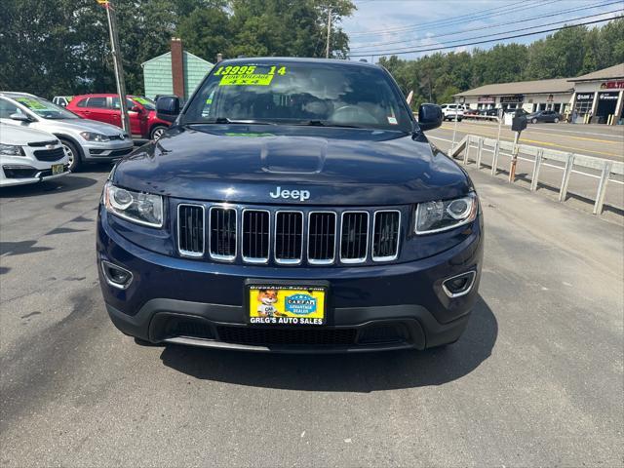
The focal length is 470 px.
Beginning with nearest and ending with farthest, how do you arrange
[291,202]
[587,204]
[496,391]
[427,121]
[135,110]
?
[291,202] < [496,391] < [427,121] < [587,204] < [135,110]

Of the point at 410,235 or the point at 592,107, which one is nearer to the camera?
the point at 410,235

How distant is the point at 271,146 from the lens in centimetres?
263

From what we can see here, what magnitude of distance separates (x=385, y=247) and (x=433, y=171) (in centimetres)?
55

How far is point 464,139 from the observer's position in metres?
14.8

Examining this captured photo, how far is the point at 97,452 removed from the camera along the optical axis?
6.96 ft

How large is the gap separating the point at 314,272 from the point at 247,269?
1.02 feet

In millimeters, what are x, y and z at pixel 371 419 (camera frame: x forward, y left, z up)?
(2416, -306, -948)

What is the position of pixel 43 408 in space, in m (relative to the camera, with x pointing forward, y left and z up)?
(2.40, 1.36, -0.88)

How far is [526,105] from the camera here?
66938 millimetres

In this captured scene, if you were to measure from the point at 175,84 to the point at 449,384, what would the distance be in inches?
1142

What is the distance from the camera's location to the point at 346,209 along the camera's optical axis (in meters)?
2.20

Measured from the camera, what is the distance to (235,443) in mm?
2219

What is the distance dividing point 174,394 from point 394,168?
1687mm

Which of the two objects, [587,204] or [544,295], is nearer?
[544,295]

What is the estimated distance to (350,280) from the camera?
2168mm

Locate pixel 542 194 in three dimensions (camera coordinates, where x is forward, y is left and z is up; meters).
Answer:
(9.53, -4.64, 0.80)

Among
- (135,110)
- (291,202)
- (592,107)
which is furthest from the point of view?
(592,107)

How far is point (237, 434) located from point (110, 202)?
1.33 meters

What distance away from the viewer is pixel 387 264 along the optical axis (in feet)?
7.34

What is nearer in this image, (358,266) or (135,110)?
(358,266)

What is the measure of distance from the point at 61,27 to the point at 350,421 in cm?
4633

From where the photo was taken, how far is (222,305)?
7.15ft
